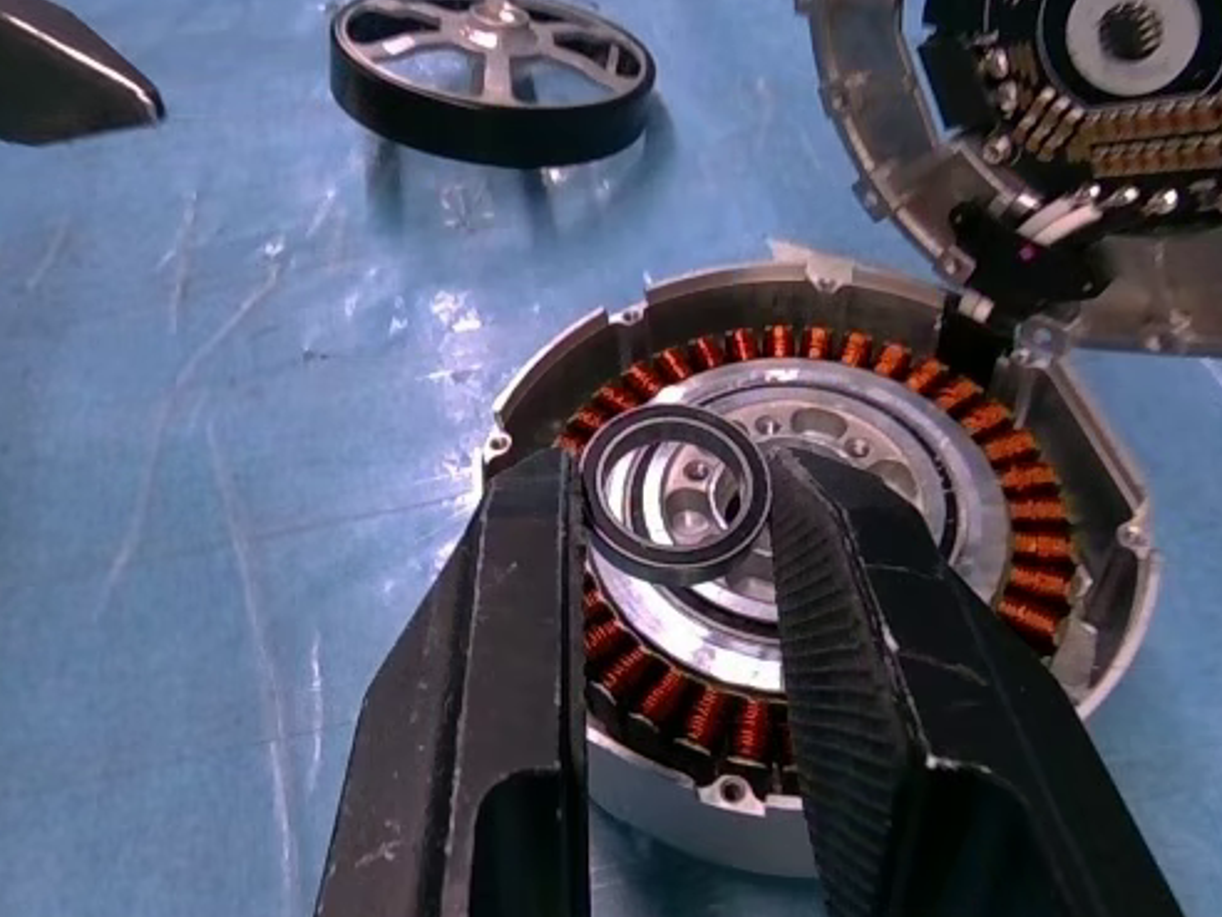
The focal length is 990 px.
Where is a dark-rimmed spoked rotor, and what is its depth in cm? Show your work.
Position in the image: (483, 75)
Edge pixels: (332, 53), (647, 98)
Size in the image = sqrt((647 - 332)^2 + (98 - 53)^2) = 318 px
Physical size: about 7.7 cm
Depth = focal length * physical size / size in the image = 990 * 7.7 / 318 = 24.0 cm
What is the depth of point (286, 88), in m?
0.301
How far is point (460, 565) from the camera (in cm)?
8.0
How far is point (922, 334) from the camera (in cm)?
16.3
